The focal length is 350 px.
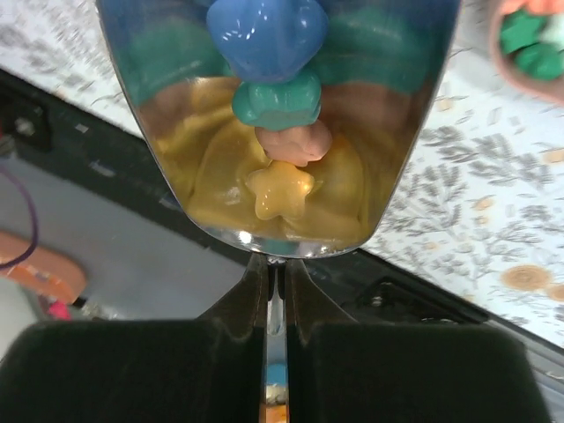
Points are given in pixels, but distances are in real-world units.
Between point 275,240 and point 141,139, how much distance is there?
28.9 cm

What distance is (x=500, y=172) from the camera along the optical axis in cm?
26.5

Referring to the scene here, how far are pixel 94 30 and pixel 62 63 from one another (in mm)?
59

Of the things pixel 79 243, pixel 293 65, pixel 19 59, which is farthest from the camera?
pixel 79 243

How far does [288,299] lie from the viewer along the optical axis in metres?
0.093

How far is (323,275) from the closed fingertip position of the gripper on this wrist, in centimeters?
28.2

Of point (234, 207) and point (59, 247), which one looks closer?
point (234, 207)

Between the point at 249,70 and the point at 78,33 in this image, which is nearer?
the point at 249,70

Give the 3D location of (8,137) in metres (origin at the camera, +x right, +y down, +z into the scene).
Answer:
(-0.328, -0.093, 0.409)

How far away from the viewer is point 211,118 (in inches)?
3.61

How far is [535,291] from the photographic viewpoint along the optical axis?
0.341 m

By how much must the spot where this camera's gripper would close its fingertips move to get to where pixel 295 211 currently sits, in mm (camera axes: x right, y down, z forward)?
(5, -20, -42)

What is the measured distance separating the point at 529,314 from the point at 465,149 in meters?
0.227

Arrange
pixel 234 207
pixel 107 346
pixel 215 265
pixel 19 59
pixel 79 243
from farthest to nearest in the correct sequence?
pixel 79 243, pixel 215 265, pixel 19 59, pixel 234 207, pixel 107 346

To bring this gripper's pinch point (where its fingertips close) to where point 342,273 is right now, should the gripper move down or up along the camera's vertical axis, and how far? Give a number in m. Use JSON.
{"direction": "down", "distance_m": 0.050}

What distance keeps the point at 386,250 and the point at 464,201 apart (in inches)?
3.78

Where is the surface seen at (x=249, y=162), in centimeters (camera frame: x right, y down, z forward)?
(-0.9, -1.5, 10.1)

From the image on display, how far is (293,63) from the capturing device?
0.223 feet

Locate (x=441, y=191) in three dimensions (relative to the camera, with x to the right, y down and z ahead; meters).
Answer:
(0.135, -0.020, 0.292)

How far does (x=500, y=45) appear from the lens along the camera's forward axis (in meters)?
0.187

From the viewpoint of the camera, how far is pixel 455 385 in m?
0.031

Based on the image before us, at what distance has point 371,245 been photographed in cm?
36.1

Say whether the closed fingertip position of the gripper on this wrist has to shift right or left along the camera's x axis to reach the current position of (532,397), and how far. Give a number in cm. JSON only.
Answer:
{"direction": "right", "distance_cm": 2.4}

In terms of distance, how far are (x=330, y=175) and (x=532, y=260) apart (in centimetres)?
30.8

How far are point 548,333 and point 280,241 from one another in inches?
16.41

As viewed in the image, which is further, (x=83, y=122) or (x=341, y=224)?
(x=83, y=122)

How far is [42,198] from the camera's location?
1.601ft
